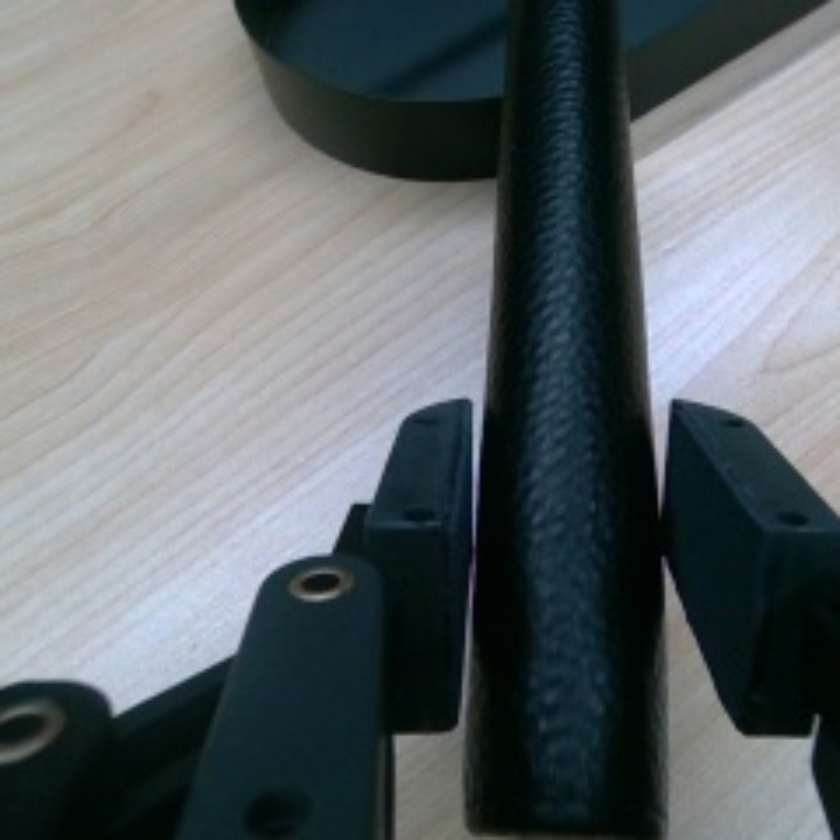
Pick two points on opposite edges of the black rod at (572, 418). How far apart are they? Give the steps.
Real size ≈ 2.4 cm
Opposite edges: (484, 418), (649, 418)
Apparent size = 649 - 484 = 165 px
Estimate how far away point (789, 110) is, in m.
0.248
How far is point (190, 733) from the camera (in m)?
0.066
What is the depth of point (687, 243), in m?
0.224
